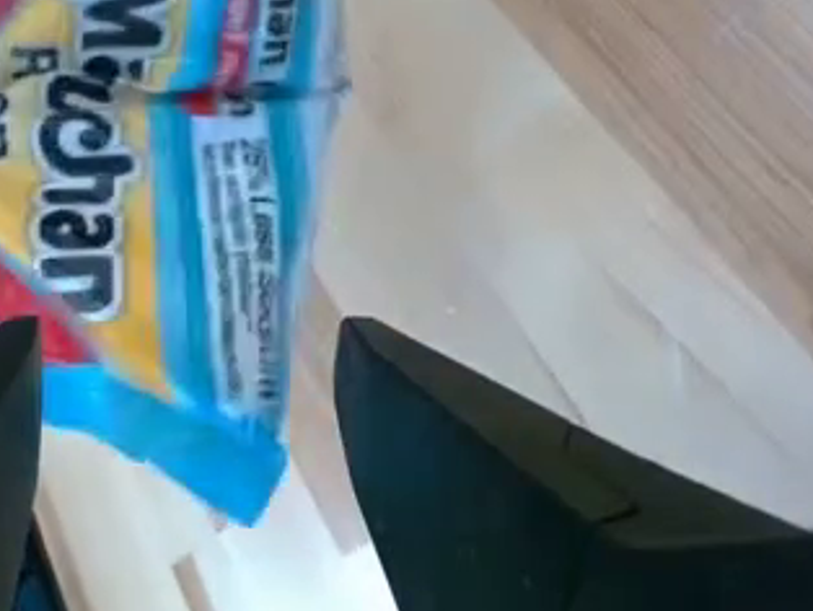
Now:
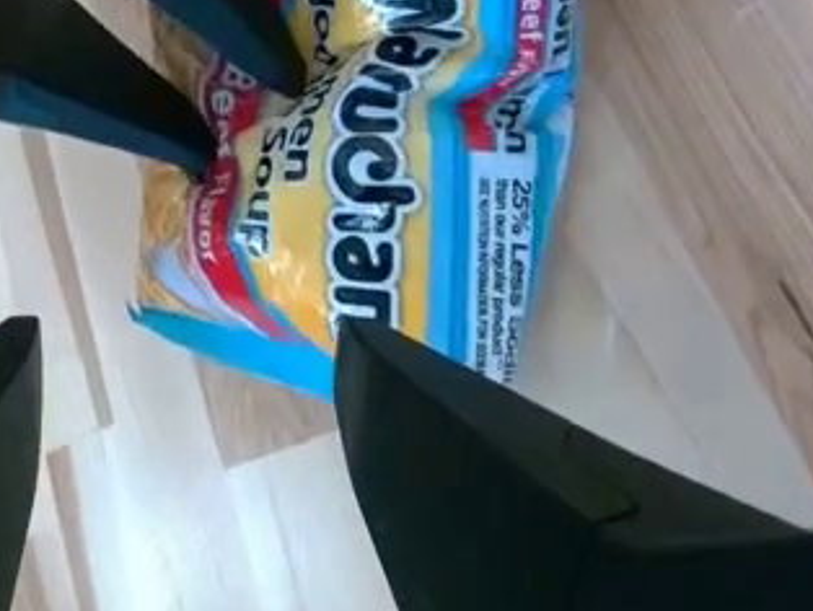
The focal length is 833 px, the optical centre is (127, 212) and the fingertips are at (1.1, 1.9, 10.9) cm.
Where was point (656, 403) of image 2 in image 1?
[740, 424]
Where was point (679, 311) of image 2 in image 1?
[739, 330]
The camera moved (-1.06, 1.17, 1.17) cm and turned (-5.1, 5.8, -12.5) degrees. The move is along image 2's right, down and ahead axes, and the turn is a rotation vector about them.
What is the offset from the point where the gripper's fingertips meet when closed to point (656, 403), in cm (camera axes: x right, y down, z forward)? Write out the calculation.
In image 1: (740, 424)
Lens distortion: small
With the camera's turn undone = (740, 424) rotated by (5.1, -5.8, 12.5) degrees = (561, 444)
Shift in x = 561 − 656 = -95 px
Pixels from centre = 561 − 127 = 434 px
Depth = (focal length × move right − pixels from centre × move ahead) / shift = (833 × (-1.06) − 434 × 1.17) / (-95) = (-882.98 − 507.78) / (-95) = -1390.76 / (-95) = 14.6 cm
Right of the camera = (x − centre x) × depth / focal length = (656 − 127) × 14.6 / 833 = 9.3 cm
Down from the camera = (y − centre y) × depth / focal length = (403 − 212) × 14.6 / 833 = 3.3 cm
From the fingertips = (right, down, depth) − fingertips = (9.3, 3.3, 14.6) − (1.1, 1.9, 10.9) = (8.2, 1.4, 3.7) cm
Between the fingers? no
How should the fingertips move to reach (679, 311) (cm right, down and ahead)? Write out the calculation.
In image 1: (739, 330)
Lens distortion: small
With the camera's turn undone = (739, 330) rotated by (5.1, -5.8, 12.5) degrees = (582, 361)
Shift in x = 582 − 679 = -97 px
Pixels from centre = 582 − 127 = 455 px
Depth = (focal length × move right − pixels from centre × move ahead) / shift = (833 × (-1.06) − 455 × 1.17) / (-97) = (-882.98 − 532.35) / (-97) = -1415.33 / (-97) = 14.6 cm
Right of the camera = (x − centre x) × depth / focal length = (679 − 127) × 14.6 / 833 = 9.7 cm
Down from the camera = (y − centre y) × depth / focal length = (311 − 212) × 14.6 / 833 = 1.7 cm
From the fingertips = (right, down, depth) − fingertips = (9.7, 1.7, 14.6) − (1.1, 1.9, 10.9) = (8.6, -0.2, 3.7) cm
Between the fingers? no
